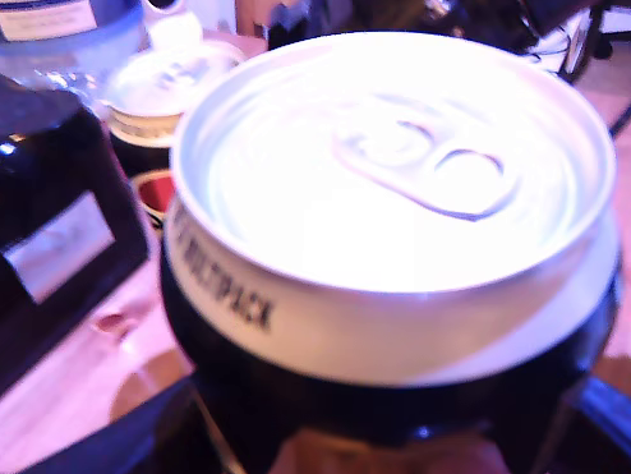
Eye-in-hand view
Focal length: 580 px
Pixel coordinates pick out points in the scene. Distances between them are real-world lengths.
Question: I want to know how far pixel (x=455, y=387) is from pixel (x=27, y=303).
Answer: 0.33 meters

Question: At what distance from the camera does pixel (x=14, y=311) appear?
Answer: 0.33 meters

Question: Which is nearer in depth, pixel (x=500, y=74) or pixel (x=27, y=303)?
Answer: pixel (x=500, y=74)

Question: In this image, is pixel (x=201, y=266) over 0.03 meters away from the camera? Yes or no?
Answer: yes

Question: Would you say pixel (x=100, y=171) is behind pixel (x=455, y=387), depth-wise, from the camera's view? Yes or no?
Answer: yes

